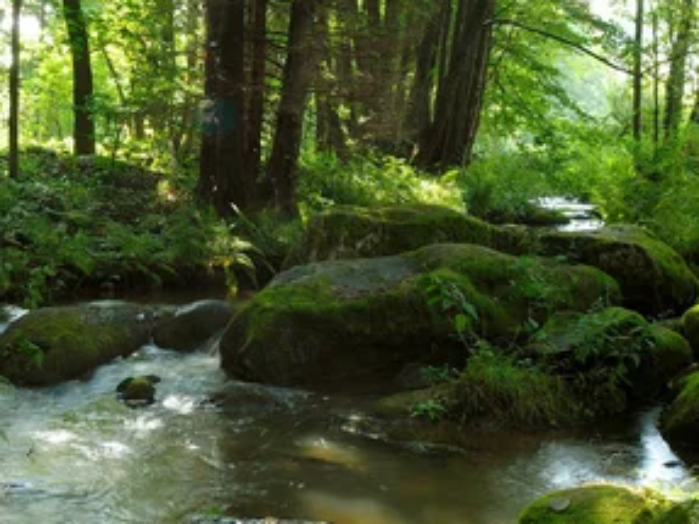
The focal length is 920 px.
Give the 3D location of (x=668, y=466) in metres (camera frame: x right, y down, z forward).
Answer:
(2.44, 1.58, 7.30)

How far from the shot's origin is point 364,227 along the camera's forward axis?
12038 millimetres

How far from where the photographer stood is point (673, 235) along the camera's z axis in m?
14.4

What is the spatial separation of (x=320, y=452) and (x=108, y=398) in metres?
2.64

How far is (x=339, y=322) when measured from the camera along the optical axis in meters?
9.62

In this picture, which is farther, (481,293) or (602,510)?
(481,293)

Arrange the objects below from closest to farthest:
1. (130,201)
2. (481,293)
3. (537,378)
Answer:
(537,378), (481,293), (130,201)

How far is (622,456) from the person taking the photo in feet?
24.8

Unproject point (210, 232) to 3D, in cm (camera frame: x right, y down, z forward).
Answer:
(-218, -45, 1431)

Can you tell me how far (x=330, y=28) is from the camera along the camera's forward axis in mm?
17198

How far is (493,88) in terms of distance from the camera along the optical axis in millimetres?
30428

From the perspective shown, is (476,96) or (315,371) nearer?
(315,371)

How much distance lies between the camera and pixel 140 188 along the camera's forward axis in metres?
17.8

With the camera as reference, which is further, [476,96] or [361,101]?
[476,96]

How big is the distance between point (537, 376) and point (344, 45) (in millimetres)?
9456

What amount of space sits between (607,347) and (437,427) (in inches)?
74.4

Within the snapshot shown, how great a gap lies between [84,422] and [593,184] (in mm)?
16408

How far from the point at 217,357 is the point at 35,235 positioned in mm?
4640

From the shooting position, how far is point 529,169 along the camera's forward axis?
25.5m

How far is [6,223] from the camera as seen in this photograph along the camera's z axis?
13.7 metres

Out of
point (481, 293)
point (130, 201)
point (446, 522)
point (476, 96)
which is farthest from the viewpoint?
point (476, 96)

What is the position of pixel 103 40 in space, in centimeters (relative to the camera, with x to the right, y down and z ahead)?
(-574, -516, 2130)

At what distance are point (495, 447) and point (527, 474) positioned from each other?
0.61 meters
